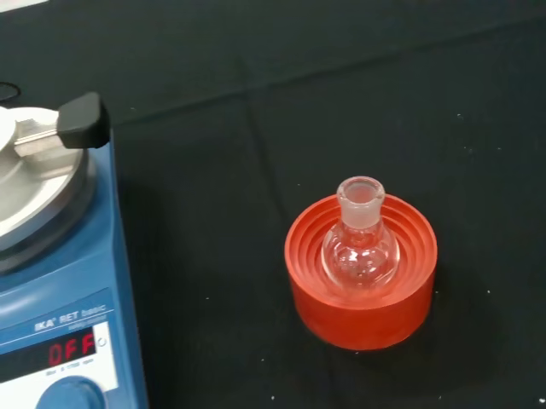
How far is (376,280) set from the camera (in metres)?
0.32

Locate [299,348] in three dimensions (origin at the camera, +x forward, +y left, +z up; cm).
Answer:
(34.0, -1.5, -9.4)

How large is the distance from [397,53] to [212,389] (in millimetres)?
391

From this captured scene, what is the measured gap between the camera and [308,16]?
24.67 inches

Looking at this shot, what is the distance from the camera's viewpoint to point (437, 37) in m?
0.56

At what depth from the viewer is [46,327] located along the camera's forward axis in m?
0.32

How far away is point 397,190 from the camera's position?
1.380 ft

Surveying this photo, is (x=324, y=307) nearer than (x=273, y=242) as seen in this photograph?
Yes

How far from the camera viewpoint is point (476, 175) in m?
0.42

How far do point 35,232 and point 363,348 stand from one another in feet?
0.72

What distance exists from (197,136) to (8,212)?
208 millimetres

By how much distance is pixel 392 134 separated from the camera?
467 mm

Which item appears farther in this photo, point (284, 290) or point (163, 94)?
point (163, 94)

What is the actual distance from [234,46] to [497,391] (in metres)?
0.46

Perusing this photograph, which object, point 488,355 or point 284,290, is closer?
point 488,355

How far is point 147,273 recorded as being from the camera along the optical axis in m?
0.40

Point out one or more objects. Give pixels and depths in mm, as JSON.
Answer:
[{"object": "stand", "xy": [363, 312], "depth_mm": 300}, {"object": "flask", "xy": [359, 247], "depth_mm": 316}]

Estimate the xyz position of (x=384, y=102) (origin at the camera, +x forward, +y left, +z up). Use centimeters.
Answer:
(49.8, -10.4, 9.8)
